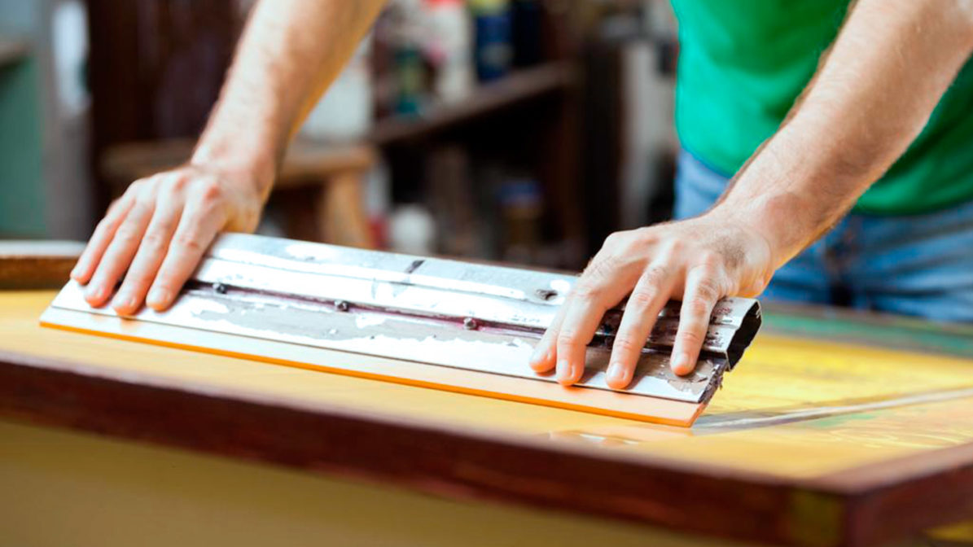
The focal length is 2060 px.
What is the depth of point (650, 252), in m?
1.334
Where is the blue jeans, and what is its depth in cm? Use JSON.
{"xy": [934, 253], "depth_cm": 190.8}
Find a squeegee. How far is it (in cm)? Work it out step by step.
Position in the image: (410, 325)
Endpoints: (68, 285), (735, 359)
Apparent size = √((735 − 68)² + (359 − 285)²) = 671 px
True size ≈ 45.7 cm
Depth = focal length × true size / apparent size = 2060 × 45.7 / 671 = 140.3 cm
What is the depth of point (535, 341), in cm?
135.8
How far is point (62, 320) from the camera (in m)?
1.457
